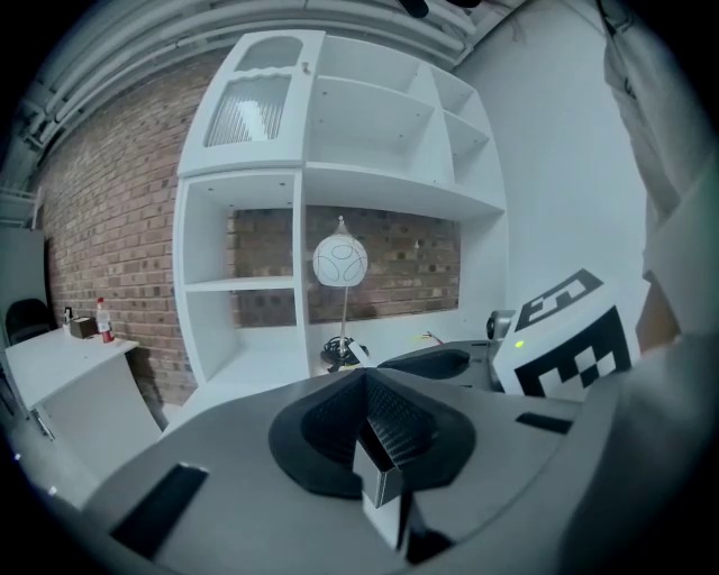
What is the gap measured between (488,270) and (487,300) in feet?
0.415

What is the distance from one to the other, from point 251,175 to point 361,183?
0.262 metres

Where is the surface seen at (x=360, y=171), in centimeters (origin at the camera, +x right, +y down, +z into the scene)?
(-0.5, -25.5, 34.4)

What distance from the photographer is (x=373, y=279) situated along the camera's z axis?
2.302ft

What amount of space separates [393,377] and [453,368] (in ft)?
0.273

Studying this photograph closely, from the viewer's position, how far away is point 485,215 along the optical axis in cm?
57.5

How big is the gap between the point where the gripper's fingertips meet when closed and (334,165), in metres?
0.389

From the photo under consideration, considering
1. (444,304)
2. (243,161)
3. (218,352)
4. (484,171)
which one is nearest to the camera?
(243,161)

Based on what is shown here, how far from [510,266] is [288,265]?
83.5 cm

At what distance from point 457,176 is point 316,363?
0.963 m

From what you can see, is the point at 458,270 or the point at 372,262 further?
the point at 458,270

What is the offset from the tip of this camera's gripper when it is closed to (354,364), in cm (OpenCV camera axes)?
(-2.8, 16.1, 31.4)

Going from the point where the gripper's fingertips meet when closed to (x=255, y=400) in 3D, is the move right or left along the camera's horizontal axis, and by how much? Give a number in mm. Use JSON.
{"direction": "left", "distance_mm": 53}

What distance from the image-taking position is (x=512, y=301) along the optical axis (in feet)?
1.671

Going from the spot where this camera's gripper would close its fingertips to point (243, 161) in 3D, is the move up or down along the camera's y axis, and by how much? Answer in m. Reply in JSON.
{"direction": "up", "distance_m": 0.305}

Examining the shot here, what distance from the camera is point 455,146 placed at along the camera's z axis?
56.2 cm

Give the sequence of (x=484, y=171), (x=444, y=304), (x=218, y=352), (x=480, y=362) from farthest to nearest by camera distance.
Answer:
(x=444, y=304), (x=484, y=171), (x=218, y=352), (x=480, y=362)

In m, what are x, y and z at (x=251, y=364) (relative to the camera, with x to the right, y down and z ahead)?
(-0.322, 0.235, 0.413)

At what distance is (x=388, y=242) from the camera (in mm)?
702

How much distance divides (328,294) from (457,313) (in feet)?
2.015

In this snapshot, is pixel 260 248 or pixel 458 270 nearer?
pixel 260 248

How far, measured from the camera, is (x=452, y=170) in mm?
416

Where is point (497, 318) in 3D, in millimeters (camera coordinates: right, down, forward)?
(99, 26, 105)

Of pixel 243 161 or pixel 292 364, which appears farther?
pixel 292 364

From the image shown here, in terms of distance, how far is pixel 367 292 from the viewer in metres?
0.702

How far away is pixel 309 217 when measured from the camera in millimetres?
607

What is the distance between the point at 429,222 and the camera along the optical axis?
29.42 inches
